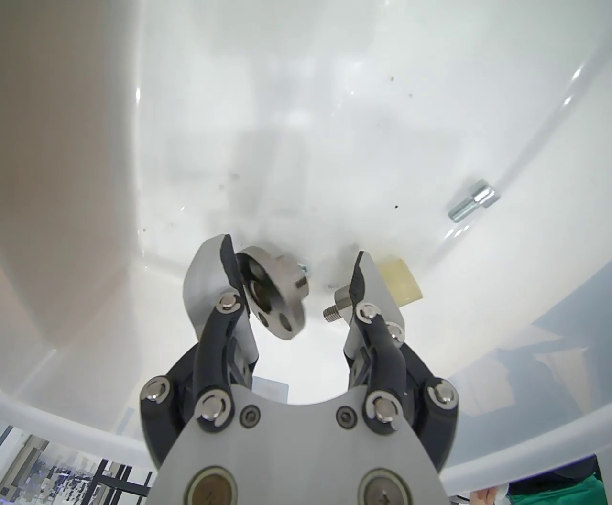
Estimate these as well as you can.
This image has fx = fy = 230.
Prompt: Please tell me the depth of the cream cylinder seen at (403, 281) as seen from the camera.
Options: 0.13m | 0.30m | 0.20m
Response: 0.13m

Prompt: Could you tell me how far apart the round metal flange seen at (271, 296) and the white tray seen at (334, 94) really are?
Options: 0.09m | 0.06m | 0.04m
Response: 0.09m

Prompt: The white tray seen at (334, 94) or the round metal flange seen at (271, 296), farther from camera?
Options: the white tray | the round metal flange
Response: the round metal flange

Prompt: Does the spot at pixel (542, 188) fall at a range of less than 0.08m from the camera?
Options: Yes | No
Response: No

